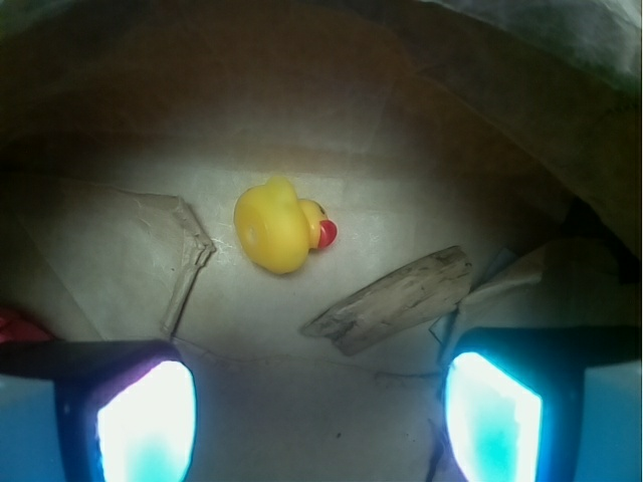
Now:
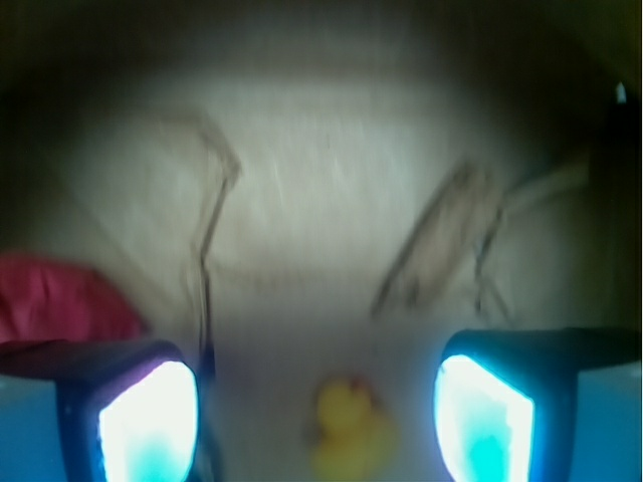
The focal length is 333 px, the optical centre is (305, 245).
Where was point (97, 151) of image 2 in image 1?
[76, 224]
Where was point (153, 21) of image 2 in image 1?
[136, 108]
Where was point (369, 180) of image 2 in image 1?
[339, 264]
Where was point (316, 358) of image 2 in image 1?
[281, 440]
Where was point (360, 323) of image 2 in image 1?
[326, 406]
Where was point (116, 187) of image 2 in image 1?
[91, 261]
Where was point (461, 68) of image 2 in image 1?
[429, 163]
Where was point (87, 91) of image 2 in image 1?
[70, 167]
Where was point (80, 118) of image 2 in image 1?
[62, 192]
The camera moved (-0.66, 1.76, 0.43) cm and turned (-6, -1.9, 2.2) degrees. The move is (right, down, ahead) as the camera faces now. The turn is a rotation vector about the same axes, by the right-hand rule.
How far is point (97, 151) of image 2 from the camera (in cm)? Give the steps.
Same point in image 1: (76, 224)
Lens distortion: too large to triangulate
Estimated depth ≈ 12.0 cm
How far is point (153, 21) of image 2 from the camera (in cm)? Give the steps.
Same point in image 1: (136, 108)
Lens distortion: too large to triangulate
Estimated depth ≈ 10.5 cm
